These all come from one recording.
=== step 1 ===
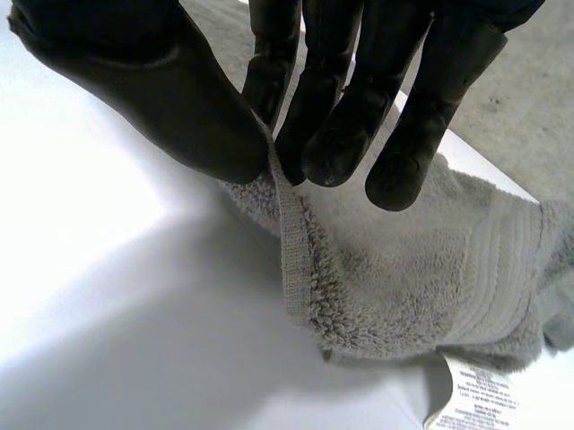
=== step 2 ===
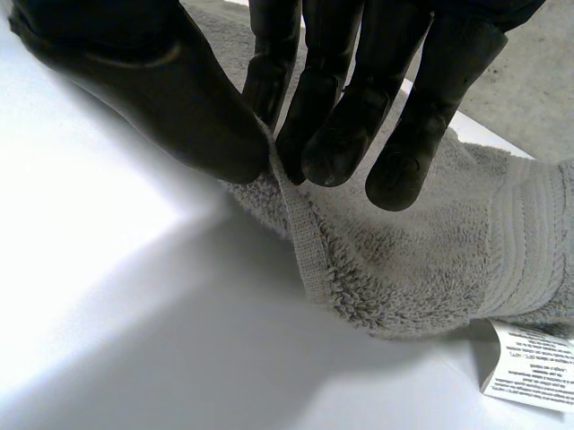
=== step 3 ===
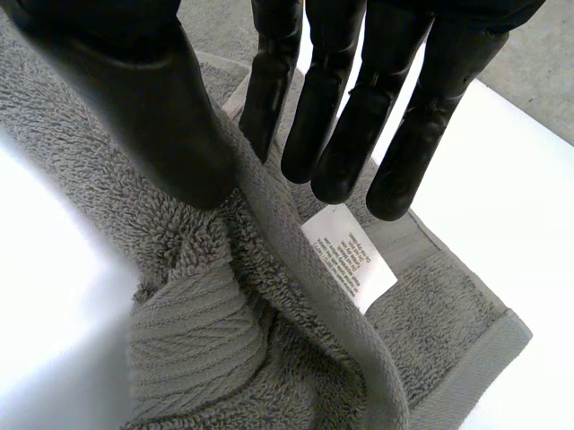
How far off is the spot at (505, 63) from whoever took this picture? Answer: Approximately 54.6 cm.
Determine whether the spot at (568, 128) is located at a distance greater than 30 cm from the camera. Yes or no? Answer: Yes.
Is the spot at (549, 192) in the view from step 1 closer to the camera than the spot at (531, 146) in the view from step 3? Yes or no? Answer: No.
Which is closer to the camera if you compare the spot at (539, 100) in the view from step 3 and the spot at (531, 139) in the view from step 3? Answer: The spot at (531, 139) in the view from step 3.
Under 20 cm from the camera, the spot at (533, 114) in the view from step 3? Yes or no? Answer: No.
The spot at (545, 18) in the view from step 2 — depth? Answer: Approximately 50.7 cm.
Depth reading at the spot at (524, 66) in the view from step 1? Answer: Approximately 53.3 cm.
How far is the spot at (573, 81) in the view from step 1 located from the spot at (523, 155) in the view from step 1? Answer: Approximately 11.8 cm.
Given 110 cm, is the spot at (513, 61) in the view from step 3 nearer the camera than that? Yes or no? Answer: Yes.
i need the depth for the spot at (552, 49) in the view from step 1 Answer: Approximately 50.8 cm.
